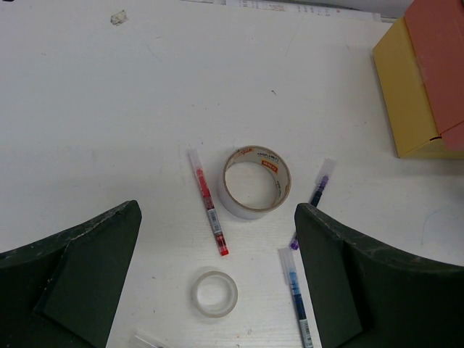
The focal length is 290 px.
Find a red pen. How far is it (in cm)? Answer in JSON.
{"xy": [212, 213], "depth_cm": 35.3}
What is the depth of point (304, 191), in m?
0.388
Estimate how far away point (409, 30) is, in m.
0.400
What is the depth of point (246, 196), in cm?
37.3
